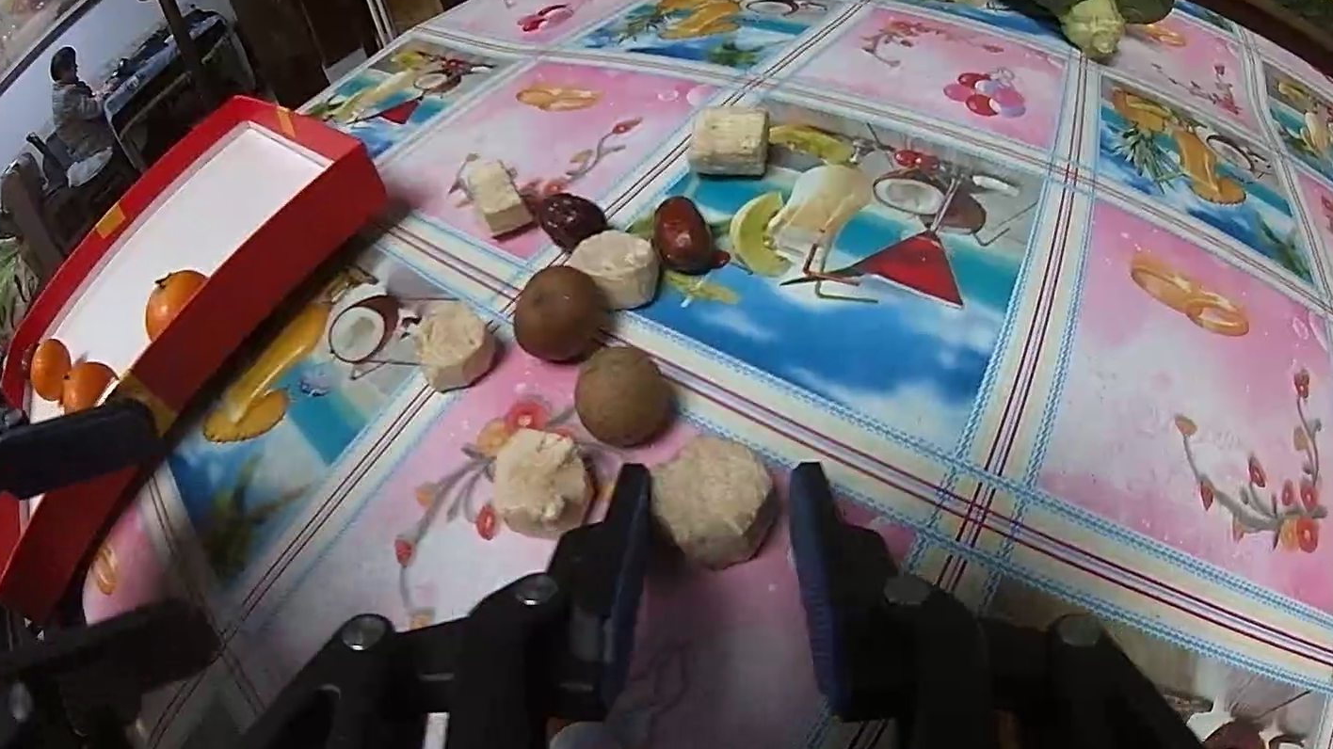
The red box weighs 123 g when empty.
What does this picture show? A black gripper reaches over a table with a colourful patterned cloth, where pale chunks and round brown and dark red items lie near a red box.
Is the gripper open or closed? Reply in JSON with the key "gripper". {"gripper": "open"}
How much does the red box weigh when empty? 123 g
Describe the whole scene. A table is covered with a cloth printed with pink and blue squares of flowers, fruit and drinks, and pale chunks, two round brown items and two dark red oval ones are scattered on it. To the left is an open red box with a white inside holding a few small orange fruits, and a person can be seen sitting in the background. A black gripper reaches in from the bottom, with its jaws on either side of a pale chunk.
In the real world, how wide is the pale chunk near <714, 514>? 0.025m
